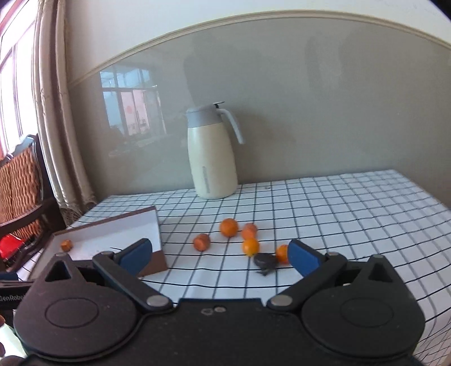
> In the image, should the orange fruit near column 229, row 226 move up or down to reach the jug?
up
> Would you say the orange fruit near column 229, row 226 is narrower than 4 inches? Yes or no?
yes
